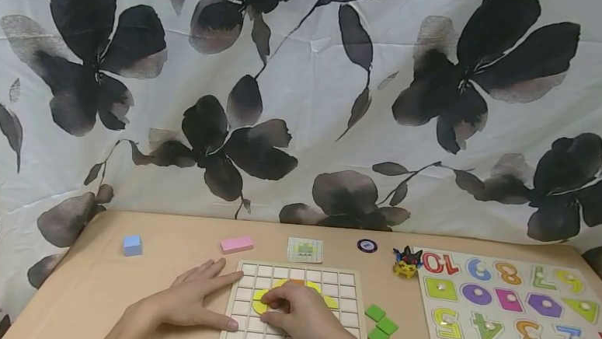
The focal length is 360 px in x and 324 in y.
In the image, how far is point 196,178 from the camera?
0.70 m

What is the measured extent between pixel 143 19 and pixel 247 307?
51.6cm

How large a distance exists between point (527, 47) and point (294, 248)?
49.8 cm

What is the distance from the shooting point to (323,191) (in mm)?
727

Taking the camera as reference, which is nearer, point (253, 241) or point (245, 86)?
point (245, 86)

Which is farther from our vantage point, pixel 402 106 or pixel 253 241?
pixel 253 241

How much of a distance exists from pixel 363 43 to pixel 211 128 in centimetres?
28.9

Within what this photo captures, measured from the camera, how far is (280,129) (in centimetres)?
63.4

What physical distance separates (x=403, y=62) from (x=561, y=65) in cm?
22.0

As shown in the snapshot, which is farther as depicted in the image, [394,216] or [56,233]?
[394,216]

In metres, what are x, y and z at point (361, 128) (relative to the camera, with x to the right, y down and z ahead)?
(0.101, -0.076, 0.652)

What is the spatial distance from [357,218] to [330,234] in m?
0.07

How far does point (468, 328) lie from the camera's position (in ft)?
1.90

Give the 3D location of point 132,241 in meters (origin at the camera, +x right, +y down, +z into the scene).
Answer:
(-0.319, 0.151, 0.648)

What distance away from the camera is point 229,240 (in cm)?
70.1

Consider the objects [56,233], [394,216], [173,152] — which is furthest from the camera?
[394,216]

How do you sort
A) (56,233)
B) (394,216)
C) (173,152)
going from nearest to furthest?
(56,233)
(173,152)
(394,216)

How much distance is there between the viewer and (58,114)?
1.681 feet

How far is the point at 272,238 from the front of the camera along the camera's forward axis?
0.72 metres

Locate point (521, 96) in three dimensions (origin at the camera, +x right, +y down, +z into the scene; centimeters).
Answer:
(32.3, -11.6, 59.8)

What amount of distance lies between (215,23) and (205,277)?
432 millimetres

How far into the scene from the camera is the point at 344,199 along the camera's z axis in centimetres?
73.2

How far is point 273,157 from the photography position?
667 mm
